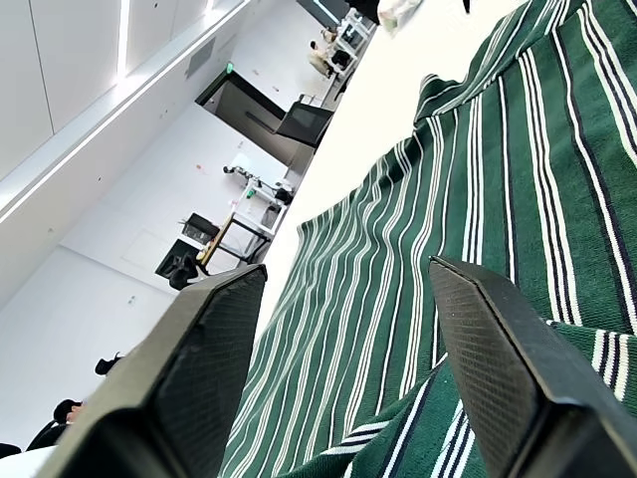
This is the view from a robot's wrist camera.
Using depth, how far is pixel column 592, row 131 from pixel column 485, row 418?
roughly 158 millimetres
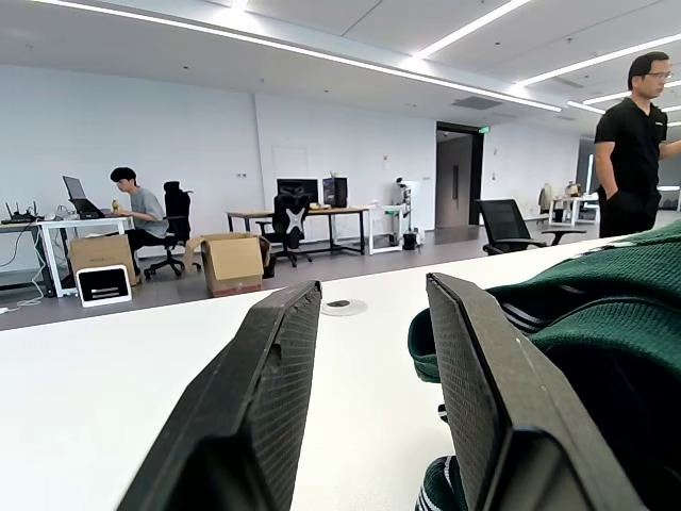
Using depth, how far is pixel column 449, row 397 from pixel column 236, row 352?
roughly 51 millimetres
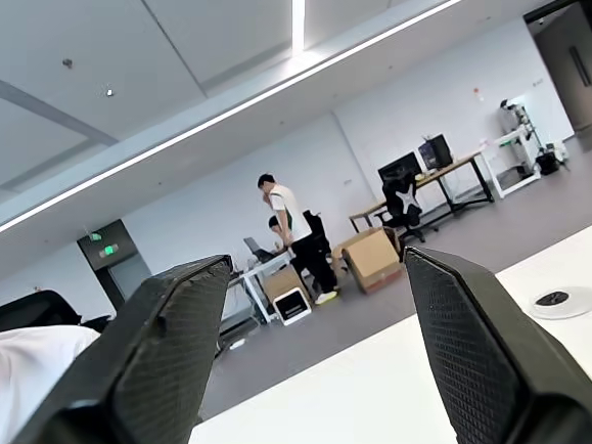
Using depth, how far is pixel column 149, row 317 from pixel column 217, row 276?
roughly 30 millimetres
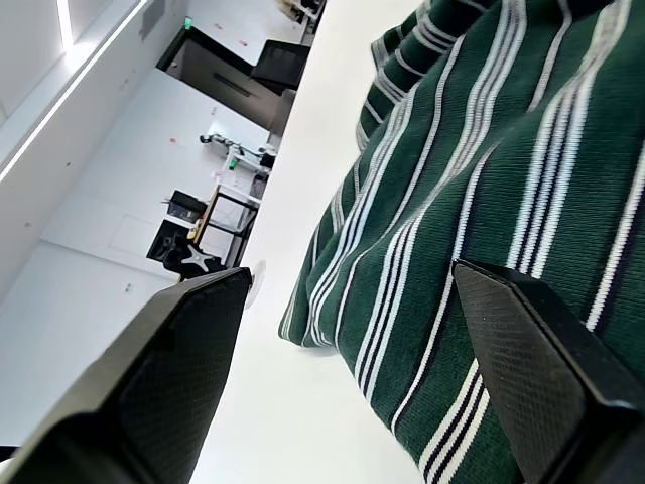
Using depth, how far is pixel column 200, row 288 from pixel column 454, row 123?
roughly 154 millimetres
